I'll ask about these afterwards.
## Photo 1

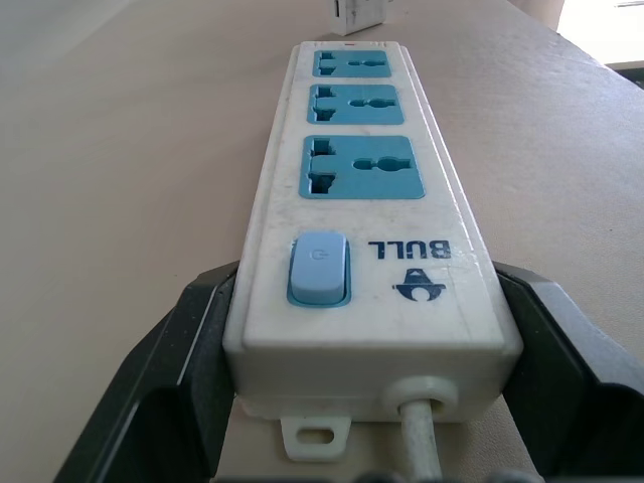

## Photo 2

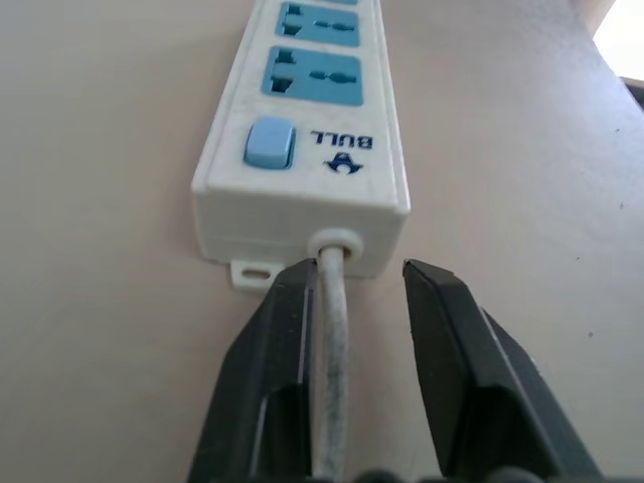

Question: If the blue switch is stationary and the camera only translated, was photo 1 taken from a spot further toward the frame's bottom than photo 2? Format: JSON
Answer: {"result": "no"}

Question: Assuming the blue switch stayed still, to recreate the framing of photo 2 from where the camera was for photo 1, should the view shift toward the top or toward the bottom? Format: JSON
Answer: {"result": "toward the bottom"}

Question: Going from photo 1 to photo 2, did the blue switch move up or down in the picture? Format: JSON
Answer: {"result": "up"}

